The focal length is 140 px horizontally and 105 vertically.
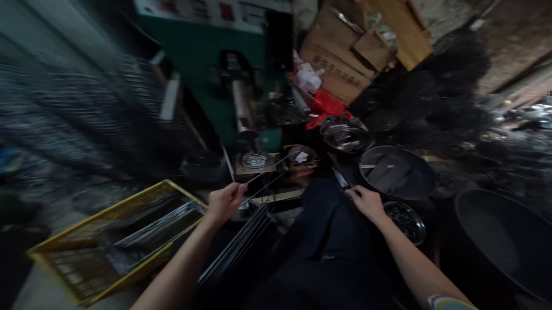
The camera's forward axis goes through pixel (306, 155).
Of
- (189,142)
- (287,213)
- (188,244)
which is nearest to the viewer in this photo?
(188,244)

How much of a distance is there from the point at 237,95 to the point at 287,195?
2.693 feet

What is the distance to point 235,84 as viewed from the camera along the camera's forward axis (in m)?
0.418

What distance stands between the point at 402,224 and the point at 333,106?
3.070 ft

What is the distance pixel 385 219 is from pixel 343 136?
69.7 centimetres

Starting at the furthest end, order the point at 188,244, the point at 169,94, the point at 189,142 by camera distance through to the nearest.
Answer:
the point at 189,142
the point at 169,94
the point at 188,244

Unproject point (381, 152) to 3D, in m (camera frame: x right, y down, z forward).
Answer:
(0.474, -0.021, 0.854)

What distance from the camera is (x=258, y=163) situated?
0.891m

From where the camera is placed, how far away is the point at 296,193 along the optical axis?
95.0cm

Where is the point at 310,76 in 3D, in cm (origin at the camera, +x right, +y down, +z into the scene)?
(2.0, -47.4, 62.0)

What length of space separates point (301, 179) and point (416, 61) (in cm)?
141.3

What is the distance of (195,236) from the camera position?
271 mm

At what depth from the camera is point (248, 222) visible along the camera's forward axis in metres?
0.454

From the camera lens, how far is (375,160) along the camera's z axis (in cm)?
82.1

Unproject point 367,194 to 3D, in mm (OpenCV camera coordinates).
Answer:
(172, 148, 379)

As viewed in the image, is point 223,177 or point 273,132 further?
point 223,177

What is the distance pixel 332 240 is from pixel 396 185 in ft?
1.852

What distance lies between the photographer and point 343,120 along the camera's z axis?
3.581ft

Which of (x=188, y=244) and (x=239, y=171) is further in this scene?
(x=239, y=171)

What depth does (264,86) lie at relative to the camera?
51.8cm

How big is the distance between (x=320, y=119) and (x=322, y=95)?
0.205m

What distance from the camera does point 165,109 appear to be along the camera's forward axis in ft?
1.188

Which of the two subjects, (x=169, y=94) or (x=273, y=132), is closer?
(x=169, y=94)
